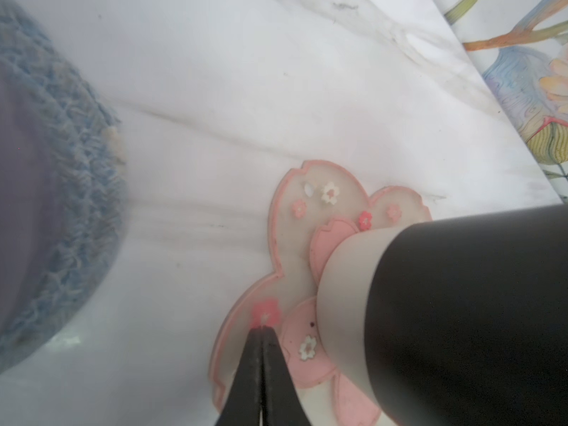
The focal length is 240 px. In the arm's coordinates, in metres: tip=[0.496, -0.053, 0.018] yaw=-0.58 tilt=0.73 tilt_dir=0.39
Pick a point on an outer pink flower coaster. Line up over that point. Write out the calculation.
Outer pink flower coaster: at (323, 207)
Where the gripper would land: (258, 338)
Error right in the picture ≈ 0.035 m
Error up in the picture ≈ 0.053 m
Picture right, in the arm's axes = (cos(yaw), sin(yaw)) = (cos(-0.58), sin(-0.58)) = (0.836, -0.548)
Picture up, in the arm's axes = (-sin(yaw), cos(yaw)) = (0.548, 0.836)
Move = error right * picture right + error up * picture up = 0.035 * (0.836, -0.548) + 0.053 * (0.548, 0.836) = (0.058, 0.025) m
Target = tip + move = (0.496, -0.053) + (0.058, 0.025) = (0.554, -0.028) m
Distance to move = sqrt(0.058^2 + 0.025^2) = 0.063 m
Lined up to begin with (within 0.02 m)? 0.063 >= 0.02, so no
